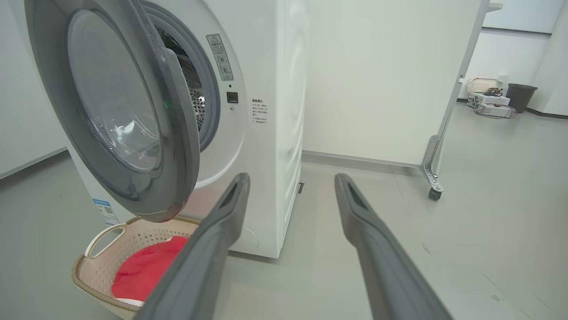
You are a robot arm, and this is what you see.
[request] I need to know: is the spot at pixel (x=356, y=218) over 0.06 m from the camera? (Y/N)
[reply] Y
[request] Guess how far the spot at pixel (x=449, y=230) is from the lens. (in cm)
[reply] 73.9 cm from the camera.
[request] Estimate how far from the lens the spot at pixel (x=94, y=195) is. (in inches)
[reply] The depth is 24.1 in.
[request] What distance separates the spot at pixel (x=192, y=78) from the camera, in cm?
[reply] About 42.7 cm.
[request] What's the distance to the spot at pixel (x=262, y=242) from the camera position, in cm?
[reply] Its depth is about 56.3 cm.
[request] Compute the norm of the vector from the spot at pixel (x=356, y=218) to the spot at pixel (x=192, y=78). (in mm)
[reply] It comes to 440 mm.
